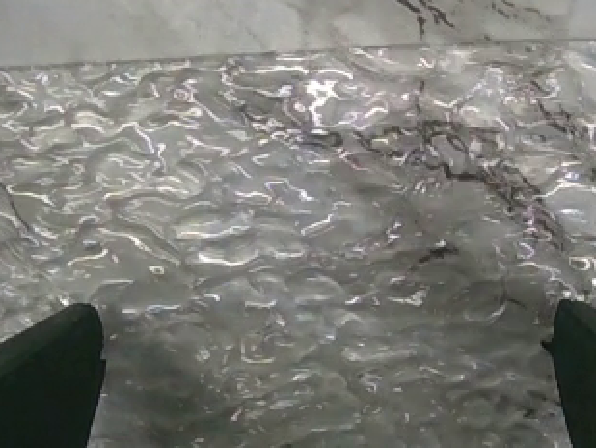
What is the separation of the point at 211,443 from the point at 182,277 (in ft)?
0.116

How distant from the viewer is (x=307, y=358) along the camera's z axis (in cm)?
15.6

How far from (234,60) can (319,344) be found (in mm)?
60

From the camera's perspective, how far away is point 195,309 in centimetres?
15.8

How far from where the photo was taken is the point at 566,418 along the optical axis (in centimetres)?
13.8

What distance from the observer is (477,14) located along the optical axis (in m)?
0.149

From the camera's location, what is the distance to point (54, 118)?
0.518 ft

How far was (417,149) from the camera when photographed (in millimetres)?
152

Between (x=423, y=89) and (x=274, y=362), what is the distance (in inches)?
2.49

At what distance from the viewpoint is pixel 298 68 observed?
153 mm

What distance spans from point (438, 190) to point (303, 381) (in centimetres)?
4.8

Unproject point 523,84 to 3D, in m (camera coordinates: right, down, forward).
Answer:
(0.045, -0.028, 0.149)

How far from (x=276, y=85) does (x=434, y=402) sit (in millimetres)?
72

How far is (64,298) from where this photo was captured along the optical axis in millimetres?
160

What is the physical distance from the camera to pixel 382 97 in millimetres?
152

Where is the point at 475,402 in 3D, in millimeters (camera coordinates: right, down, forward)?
(37, 37, 154)

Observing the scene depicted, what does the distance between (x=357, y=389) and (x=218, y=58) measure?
7.3cm

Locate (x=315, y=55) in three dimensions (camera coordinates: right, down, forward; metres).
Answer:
(0.004, -0.034, 0.152)
